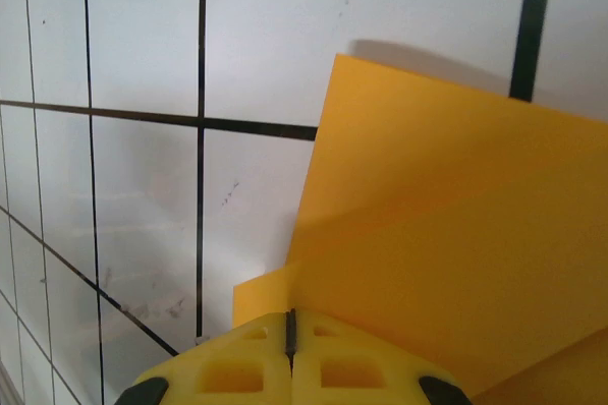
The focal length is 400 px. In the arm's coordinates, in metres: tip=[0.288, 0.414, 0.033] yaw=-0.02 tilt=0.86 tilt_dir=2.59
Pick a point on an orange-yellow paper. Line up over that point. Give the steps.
Orange-yellow paper: pixel (451, 230)
Where the gripper would land: (343, 311)
Gap right in the image ≈ 0.035 m
Gap up in the image ≈ 0.028 m
Image right, in the arm's axes = (cos(yaw), sin(yaw)) = (cos(-0.02), sin(-0.02)) = (1.000, -0.020)
Image up, in the arm's axes = (-sin(yaw), cos(yaw)) = (0.020, 1.000)
Move = gap right × image right + gap up × image up = 0.035 × (1.000, -0.020) + 0.028 × (0.020, 1.000) = (0.036, 0.027) m
New position = tip + move = (0.288, 0.414) + (0.036, 0.027) = (0.324, 0.441) m
Distance to move = √(0.036² + 0.027²) = 0.045 m
Lined up before the move (within 0.02 m)? 0.045 ≥ 0.02, so no
